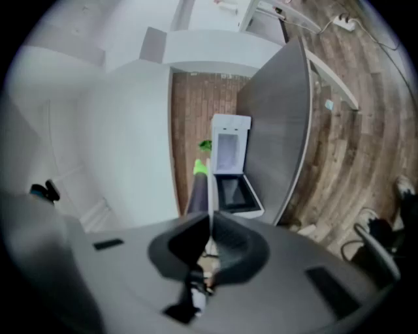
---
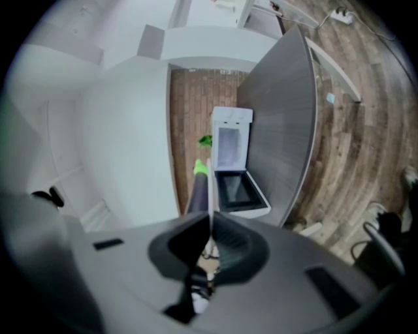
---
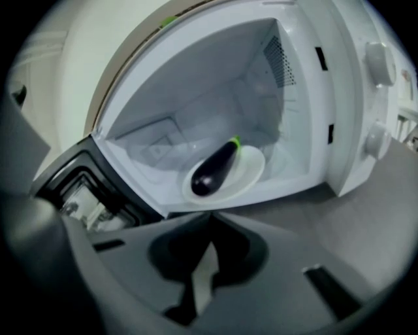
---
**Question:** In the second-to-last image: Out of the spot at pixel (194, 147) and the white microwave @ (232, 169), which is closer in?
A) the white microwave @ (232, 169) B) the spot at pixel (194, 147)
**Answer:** A)

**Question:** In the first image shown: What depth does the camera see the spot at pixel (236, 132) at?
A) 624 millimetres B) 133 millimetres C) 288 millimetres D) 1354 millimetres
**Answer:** A)

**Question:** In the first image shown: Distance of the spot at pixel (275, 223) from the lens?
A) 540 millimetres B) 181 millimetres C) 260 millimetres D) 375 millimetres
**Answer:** D)

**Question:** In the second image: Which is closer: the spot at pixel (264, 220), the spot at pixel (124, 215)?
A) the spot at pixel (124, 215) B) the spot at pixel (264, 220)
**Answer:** B)

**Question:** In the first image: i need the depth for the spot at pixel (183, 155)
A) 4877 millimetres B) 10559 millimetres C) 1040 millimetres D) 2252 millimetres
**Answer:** C)

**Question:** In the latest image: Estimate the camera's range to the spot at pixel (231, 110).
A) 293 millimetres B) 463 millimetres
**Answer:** A)

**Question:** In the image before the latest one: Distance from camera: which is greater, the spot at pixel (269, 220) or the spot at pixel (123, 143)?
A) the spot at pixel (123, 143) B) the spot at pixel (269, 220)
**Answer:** A)

